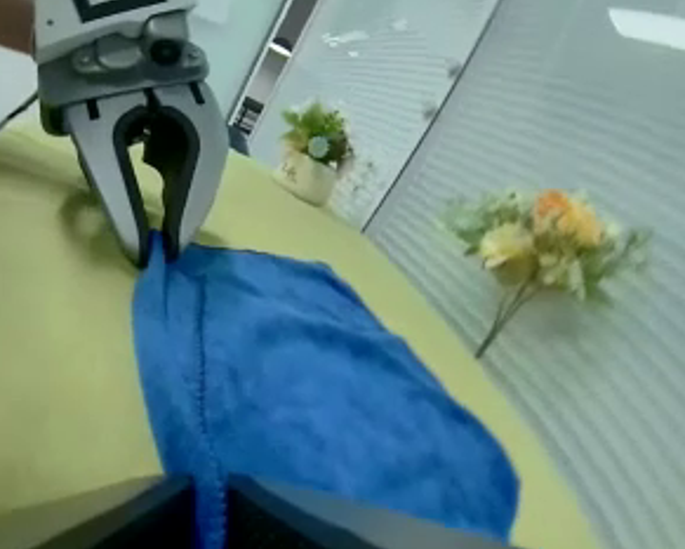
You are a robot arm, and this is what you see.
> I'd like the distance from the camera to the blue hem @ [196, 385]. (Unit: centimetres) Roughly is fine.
around 13 centimetres
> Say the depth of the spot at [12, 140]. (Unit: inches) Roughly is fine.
around 9 inches
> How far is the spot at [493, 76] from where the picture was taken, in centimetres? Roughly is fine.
around 62 centimetres
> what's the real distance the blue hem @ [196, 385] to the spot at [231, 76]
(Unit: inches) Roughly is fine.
around 100 inches
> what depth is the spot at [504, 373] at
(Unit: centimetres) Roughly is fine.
around 47 centimetres
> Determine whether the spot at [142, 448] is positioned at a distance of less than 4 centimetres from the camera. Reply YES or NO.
NO
